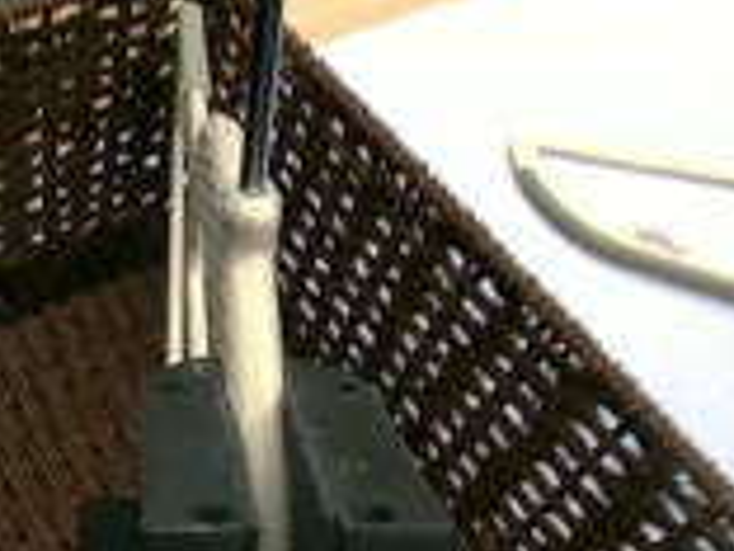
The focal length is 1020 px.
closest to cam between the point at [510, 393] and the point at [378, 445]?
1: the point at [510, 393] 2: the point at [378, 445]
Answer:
2
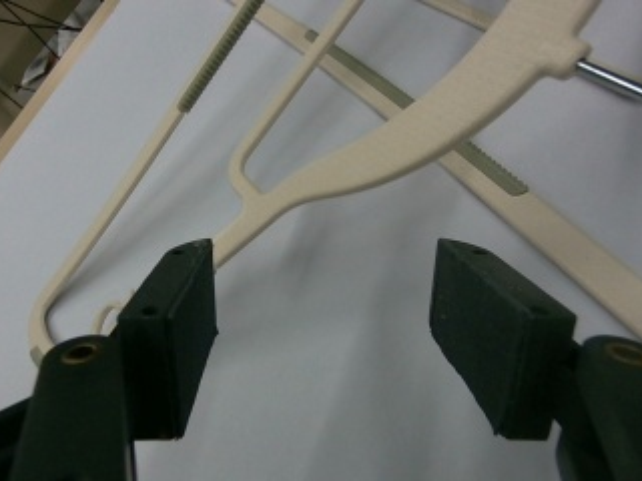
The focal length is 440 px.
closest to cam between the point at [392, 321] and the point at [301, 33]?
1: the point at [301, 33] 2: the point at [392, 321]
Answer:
2
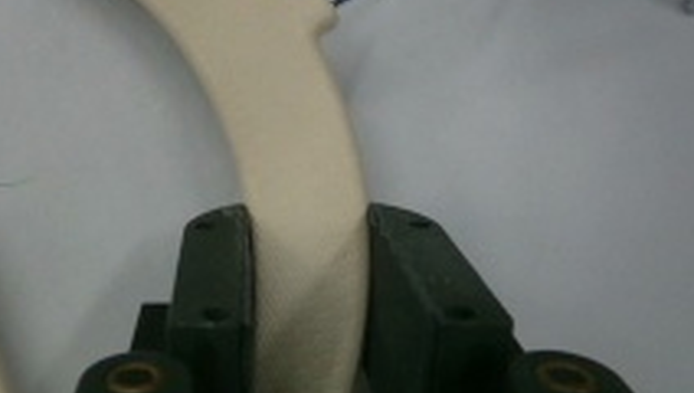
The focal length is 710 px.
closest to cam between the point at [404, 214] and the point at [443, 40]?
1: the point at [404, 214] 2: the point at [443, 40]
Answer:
1
